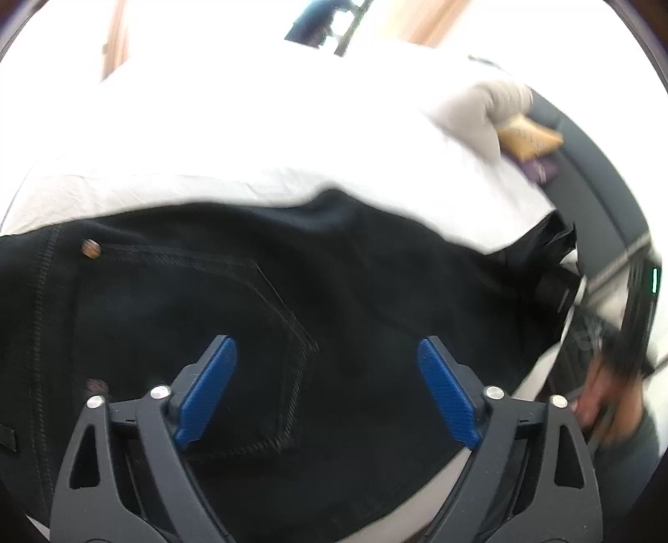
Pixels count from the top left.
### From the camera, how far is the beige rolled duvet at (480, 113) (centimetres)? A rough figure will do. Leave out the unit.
85

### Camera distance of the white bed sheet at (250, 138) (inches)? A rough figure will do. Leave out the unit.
12

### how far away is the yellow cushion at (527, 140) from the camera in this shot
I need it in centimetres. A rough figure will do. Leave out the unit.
105

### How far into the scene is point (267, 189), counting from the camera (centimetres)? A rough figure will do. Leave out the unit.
26

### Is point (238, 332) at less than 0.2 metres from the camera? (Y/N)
Y

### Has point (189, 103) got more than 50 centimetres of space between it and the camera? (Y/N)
N

